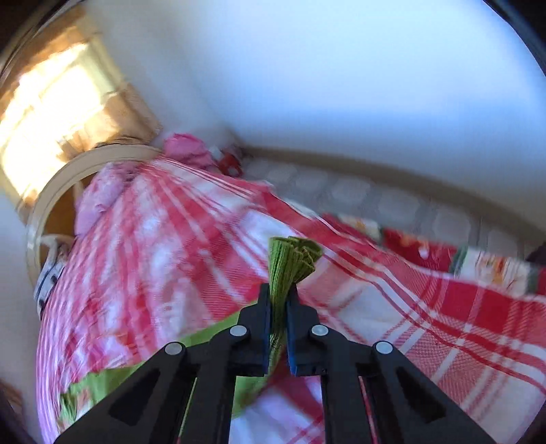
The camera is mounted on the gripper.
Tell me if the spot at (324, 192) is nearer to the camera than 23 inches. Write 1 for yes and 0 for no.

0

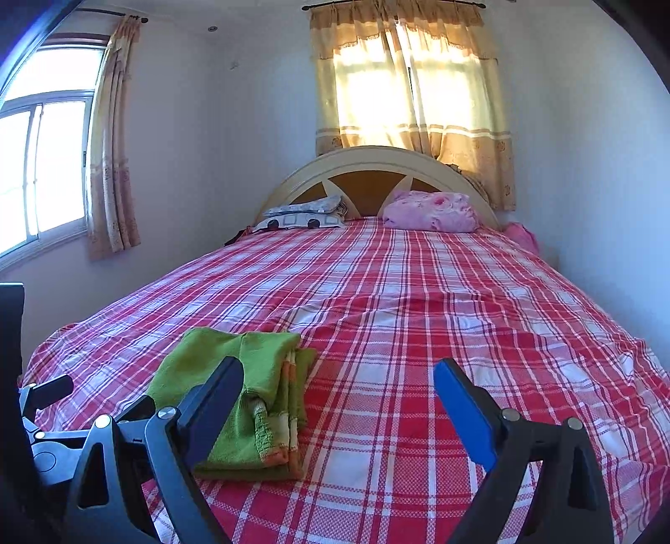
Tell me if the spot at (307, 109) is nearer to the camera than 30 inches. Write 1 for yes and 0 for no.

0

